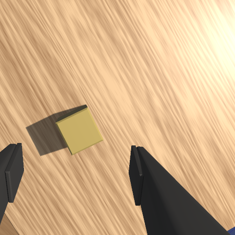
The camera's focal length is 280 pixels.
**Question:** Where along the depth axis is the block, counting from the camera? Tell me briefly.
**Answer:** Close to 23.6 centimetres.

